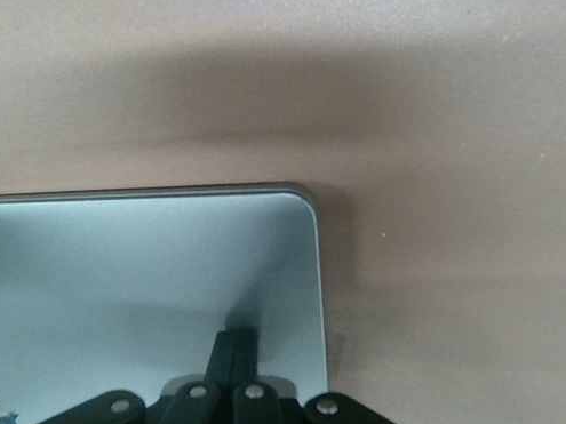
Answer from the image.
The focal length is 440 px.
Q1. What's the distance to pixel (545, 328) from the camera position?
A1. Depth: 0.159 m.

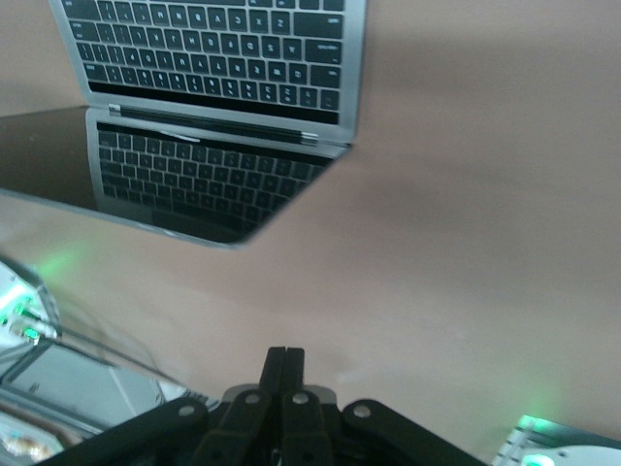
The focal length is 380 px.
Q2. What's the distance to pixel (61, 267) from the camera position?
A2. Depth: 0.644 m.

